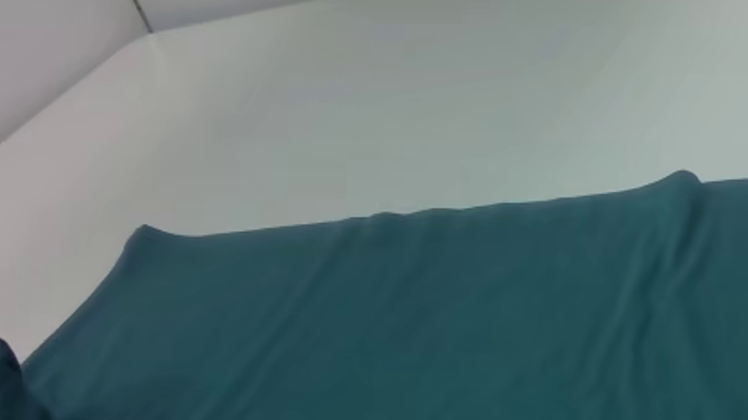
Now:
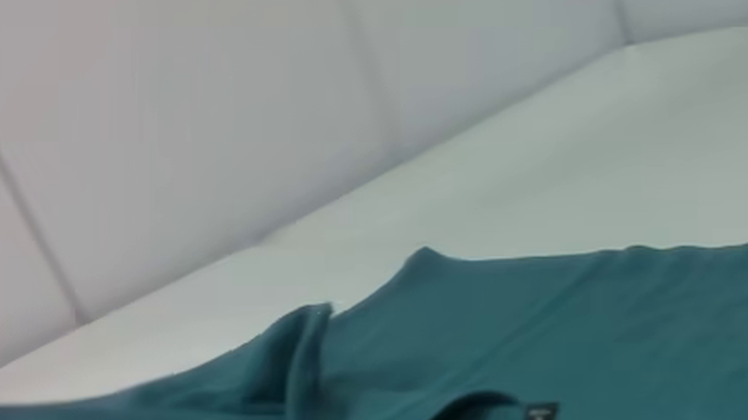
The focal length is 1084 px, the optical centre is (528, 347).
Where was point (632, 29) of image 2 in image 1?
[149, 17]
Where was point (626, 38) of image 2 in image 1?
[147, 26]
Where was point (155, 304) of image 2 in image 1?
out of view
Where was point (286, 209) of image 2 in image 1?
out of view
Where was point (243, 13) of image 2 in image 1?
out of view
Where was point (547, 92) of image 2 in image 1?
[46, 116]
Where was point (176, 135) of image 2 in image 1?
out of view
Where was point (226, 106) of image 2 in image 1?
out of view
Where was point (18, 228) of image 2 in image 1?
out of view
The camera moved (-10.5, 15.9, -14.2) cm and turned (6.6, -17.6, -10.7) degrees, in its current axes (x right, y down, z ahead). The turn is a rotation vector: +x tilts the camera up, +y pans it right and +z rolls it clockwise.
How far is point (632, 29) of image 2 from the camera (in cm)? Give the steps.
In image 1: (149, 17)
Lens distortion: small
With the camera's turn undone = (149, 17) rotated by (-6.6, 17.6, 10.7) degrees = (551, 132)
Shift in y = 132 - 29 = 103 px
Pixels from centre = 132 - 347 = -215 px
Depth = (focal length · move down - pixels from centre · move ahead) / shift = (1084 · 15.9 - (-215) · (-14.2)) / 103 = (17235.6 - 3053) / 103 = 14182.6 / 103 = 137.7 cm
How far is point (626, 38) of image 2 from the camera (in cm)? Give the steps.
In image 1: (147, 26)
Lens distortion: small
With the camera's turn undone = (147, 26) rotated by (-6.6, 17.6, 10.7) degrees = (548, 140)
Shift in y = 140 - 38 = 102 px
Pixels from centre = 140 - 347 = -207 px
Depth = (focal length · move down - pixels from centre · move ahead) / shift = (1084 · 15.9 - (-207) · (-14.2)) / 102 = (17235.6 - 2939.4) / 102 = 14296.2 / 102 = 140.2 cm
